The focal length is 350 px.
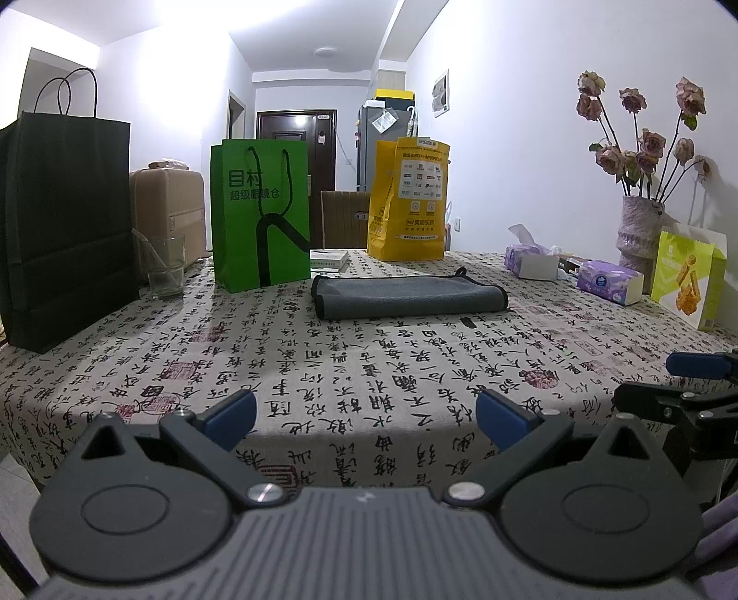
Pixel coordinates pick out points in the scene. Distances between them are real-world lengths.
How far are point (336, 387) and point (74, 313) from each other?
1.340 ft

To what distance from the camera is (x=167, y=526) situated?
4.2 centimetres

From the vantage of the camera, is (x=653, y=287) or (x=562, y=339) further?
(x=653, y=287)

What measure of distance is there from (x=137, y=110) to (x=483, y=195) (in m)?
2.870

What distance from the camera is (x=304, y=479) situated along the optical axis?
245 millimetres

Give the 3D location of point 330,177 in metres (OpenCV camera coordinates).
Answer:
(-0.526, -1.871, 4.707)

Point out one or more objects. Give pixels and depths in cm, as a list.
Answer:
- green bag (261,219): 57.4 cm
- desk (369,369): 34.3 cm
- gray towel (409,296): 53.2 cm

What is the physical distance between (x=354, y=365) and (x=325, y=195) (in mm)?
1264

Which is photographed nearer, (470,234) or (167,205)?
(167,205)

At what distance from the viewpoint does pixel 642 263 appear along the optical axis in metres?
0.638

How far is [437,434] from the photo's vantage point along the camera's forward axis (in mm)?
255

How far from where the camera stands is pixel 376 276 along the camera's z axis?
701mm

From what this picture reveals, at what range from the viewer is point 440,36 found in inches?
84.27

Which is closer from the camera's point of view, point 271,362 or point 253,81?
point 271,362

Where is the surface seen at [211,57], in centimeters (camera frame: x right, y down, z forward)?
(-146.0, -233.7, 234.2)

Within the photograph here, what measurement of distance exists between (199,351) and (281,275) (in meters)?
0.292

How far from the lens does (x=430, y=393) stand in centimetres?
30.4

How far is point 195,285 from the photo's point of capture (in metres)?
0.611
